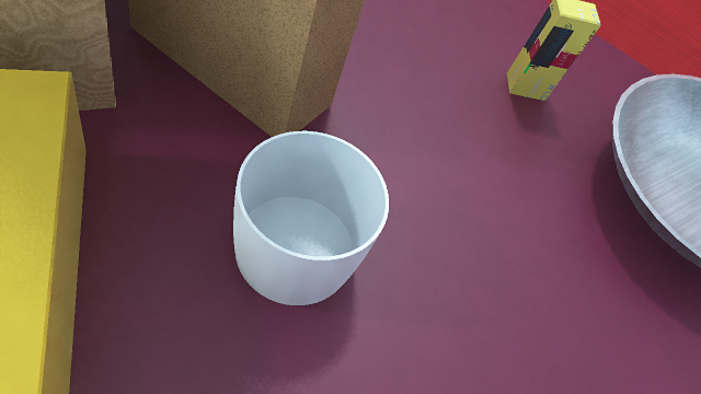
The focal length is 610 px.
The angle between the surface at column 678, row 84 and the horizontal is 61 deg.
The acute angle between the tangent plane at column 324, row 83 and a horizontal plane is 90 deg.
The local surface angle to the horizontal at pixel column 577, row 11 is 1 deg.
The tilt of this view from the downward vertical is 36 deg.
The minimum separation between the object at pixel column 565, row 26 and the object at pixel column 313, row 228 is 6 inches.
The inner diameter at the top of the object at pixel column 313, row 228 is 2 inches.
